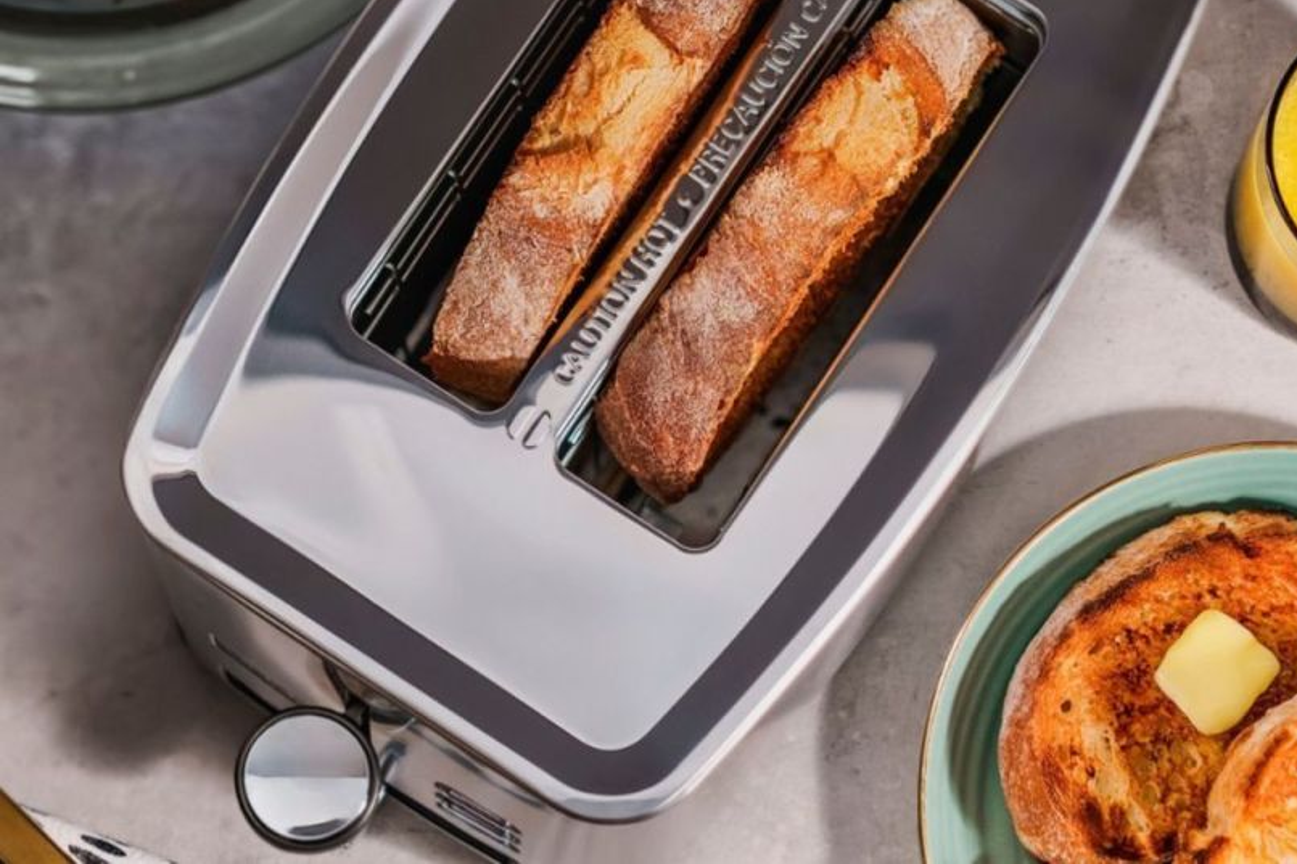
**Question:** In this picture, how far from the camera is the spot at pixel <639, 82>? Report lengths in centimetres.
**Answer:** 62.8 centimetres

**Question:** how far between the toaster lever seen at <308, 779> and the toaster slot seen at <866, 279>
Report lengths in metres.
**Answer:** 0.165 metres

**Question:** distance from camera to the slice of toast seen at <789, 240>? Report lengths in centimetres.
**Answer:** 62.5 centimetres

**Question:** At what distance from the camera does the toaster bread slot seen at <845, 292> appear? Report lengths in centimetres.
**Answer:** 66.2 centimetres

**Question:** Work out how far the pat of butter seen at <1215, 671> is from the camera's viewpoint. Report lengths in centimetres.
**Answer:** 66.5 centimetres

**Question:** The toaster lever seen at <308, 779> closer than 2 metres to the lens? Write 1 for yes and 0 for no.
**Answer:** 1

